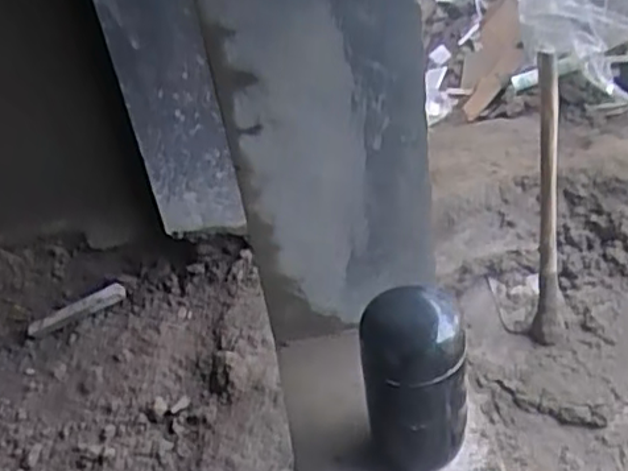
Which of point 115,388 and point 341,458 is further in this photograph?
point 115,388

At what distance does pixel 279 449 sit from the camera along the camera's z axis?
145.1 cm

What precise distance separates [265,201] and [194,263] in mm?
1347

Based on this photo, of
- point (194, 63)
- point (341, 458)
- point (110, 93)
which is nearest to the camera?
point (341, 458)

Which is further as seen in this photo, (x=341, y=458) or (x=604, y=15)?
(x=604, y=15)

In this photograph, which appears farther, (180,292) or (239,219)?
(180,292)

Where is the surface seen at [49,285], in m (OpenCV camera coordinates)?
(-0.638, 0.121, 1.899)

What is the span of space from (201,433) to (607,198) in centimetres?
111.3

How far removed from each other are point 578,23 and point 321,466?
1.759 m

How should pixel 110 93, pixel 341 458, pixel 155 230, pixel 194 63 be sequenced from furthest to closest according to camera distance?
pixel 155 230, pixel 110 93, pixel 194 63, pixel 341 458

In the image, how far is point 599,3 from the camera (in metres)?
2.090

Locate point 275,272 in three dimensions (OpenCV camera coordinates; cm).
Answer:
(-3.0, 2.9, 60.5)

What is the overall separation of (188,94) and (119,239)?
1.499 feet

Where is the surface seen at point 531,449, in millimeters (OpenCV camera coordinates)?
(429, 422, 1526)

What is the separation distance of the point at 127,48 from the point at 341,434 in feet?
3.818

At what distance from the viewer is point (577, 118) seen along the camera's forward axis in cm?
213.1

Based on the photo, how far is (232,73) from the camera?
49.4 centimetres

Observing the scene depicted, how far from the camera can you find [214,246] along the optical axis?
1.840 m

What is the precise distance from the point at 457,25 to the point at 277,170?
2014 mm

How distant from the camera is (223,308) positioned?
1782mm

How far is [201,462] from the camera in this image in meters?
1.513

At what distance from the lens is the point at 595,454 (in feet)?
4.935

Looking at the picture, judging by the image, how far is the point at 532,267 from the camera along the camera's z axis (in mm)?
1806
